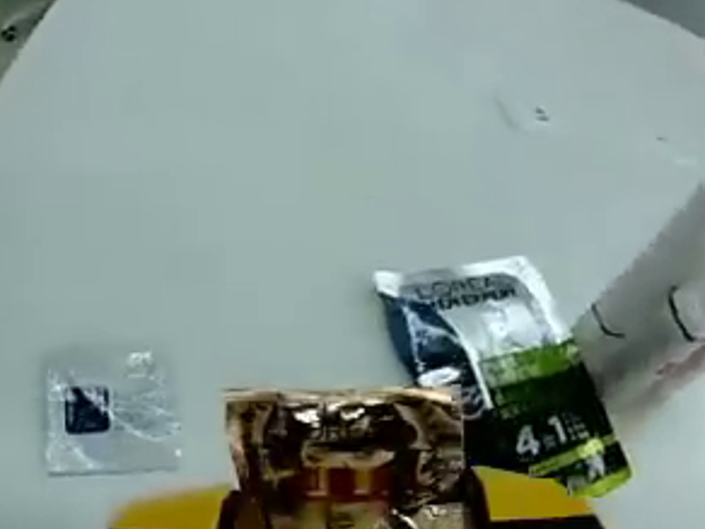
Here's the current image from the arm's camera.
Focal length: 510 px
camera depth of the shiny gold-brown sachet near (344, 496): 9.8 centimetres
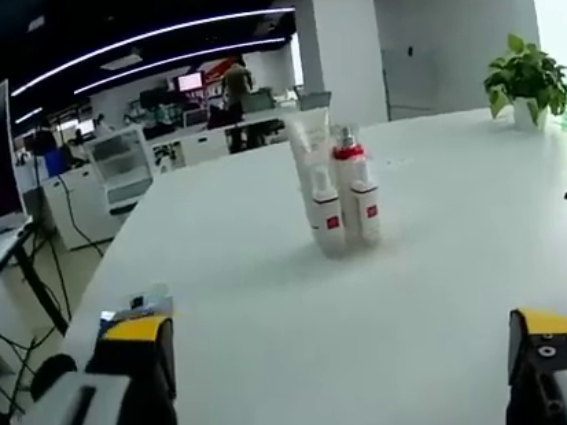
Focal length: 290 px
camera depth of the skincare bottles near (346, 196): 35.2 centimetres
